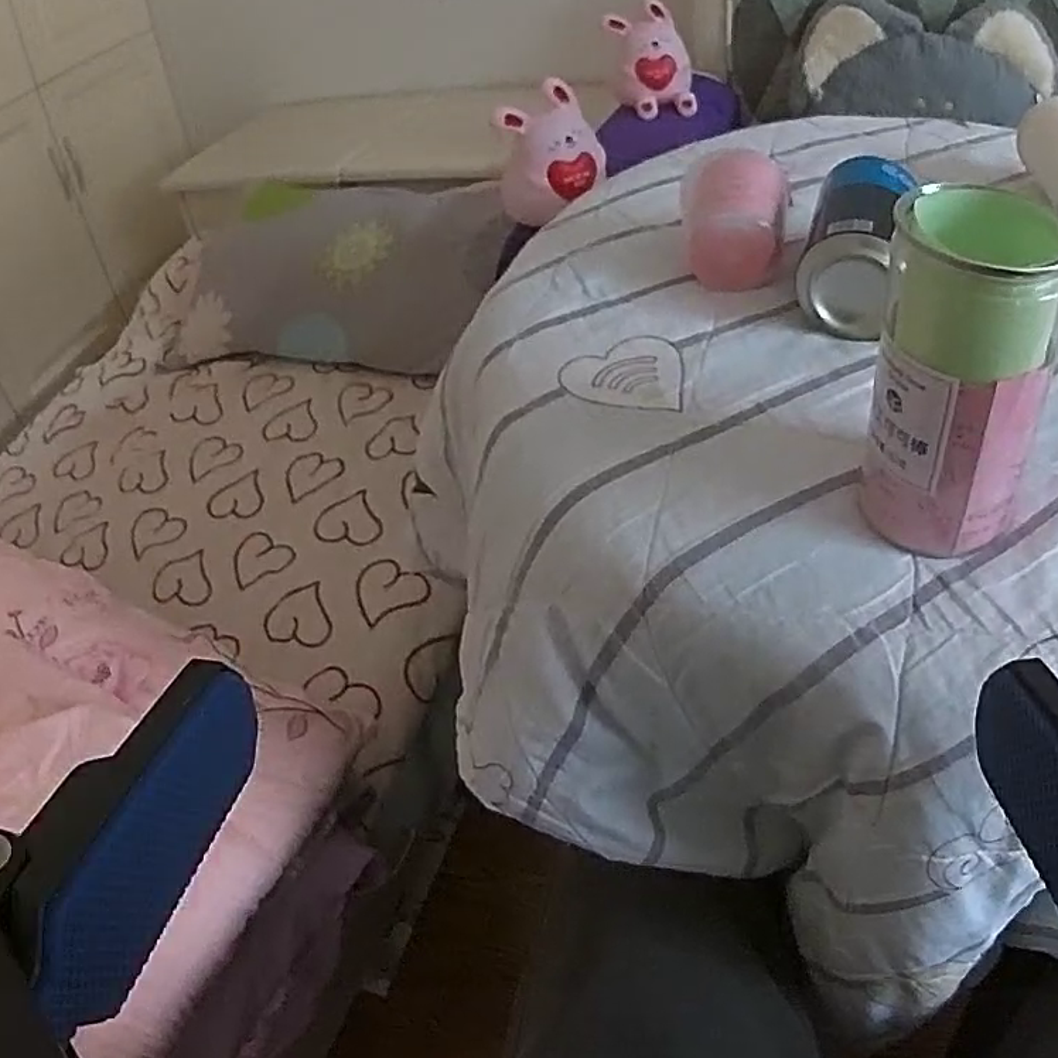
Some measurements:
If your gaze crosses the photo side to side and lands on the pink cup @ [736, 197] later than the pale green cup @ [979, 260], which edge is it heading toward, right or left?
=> left
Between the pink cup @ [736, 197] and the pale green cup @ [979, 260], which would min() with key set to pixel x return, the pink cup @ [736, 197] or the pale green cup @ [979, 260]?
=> the pink cup
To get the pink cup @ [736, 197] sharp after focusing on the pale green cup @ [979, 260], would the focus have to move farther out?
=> yes
